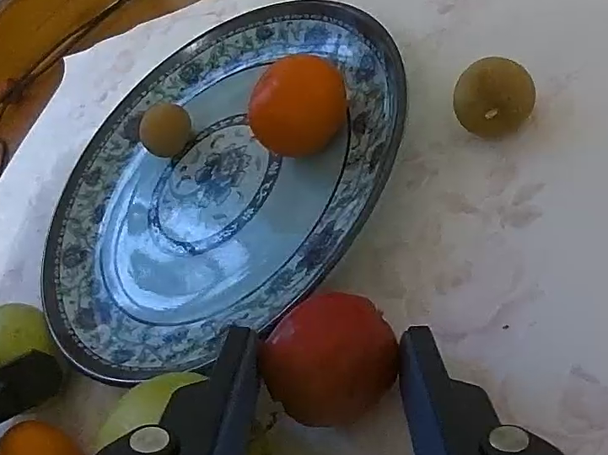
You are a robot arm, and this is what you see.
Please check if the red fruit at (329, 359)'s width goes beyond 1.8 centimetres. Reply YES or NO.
YES.

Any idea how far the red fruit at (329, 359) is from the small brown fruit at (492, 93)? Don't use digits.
Nine centimetres.

